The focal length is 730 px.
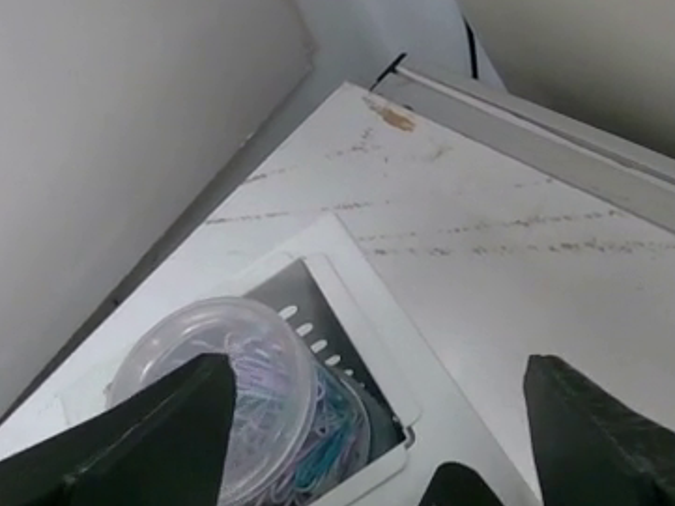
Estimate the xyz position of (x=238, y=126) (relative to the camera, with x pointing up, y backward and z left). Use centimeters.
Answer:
(9.3, -55.4, 7.2)

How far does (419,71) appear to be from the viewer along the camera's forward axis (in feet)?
1.595

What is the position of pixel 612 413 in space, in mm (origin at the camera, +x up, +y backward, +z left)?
(-23, -102, -40)

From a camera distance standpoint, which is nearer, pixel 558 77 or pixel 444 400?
pixel 444 400

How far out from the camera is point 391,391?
0.648ft

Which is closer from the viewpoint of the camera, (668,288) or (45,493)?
(45,493)

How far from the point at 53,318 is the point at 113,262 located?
0.054 metres

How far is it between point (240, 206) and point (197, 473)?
1.112 ft

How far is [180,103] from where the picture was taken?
513 mm

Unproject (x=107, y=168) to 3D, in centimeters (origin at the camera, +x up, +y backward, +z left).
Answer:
(5.4, -49.4, 14.9)

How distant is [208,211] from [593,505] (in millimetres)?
488

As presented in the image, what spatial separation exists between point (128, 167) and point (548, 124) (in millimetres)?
275

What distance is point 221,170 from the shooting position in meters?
0.557

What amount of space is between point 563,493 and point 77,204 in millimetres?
435

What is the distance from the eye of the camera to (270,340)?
206 millimetres

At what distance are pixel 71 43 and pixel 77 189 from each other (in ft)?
0.298

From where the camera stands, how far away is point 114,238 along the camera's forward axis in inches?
20.38

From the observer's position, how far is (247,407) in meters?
0.197

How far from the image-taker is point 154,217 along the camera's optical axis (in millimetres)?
533

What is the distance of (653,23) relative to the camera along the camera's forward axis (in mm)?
341

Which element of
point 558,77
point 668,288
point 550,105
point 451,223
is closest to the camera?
point 668,288

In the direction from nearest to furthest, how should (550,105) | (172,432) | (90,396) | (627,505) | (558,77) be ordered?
1. (627,505)
2. (172,432)
3. (90,396)
4. (558,77)
5. (550,105)

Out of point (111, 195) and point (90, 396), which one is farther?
point (111, 195)
